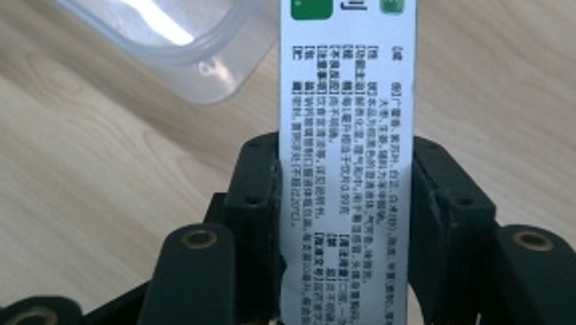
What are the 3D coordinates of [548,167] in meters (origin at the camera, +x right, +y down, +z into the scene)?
(0.174, 0.003, 0.285)

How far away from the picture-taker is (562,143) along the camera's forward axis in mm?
287

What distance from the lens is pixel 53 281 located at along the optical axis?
27.2 centimetres

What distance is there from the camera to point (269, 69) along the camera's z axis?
0.293 meters

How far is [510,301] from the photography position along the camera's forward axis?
6.3cm

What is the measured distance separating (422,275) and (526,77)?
0.263 meters

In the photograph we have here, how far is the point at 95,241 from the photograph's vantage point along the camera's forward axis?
0.275 m

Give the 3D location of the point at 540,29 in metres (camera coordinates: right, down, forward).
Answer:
(0.180, -0.095, 0.299)

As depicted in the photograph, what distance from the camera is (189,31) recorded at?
295 mm

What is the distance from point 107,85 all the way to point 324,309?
0.810 ft

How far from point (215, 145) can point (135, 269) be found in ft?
0.297

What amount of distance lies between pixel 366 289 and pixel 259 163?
36mm

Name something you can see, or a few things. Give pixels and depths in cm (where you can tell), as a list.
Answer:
- bin (195, 71)
- box (348, 101): 9.1 cm

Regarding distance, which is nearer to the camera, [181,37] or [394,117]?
[394,117]

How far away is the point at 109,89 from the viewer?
29.0 centimetres

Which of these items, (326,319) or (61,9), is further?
(61,9)

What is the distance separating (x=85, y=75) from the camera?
0.291 meters

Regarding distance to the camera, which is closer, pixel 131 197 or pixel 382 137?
pixel 382 137
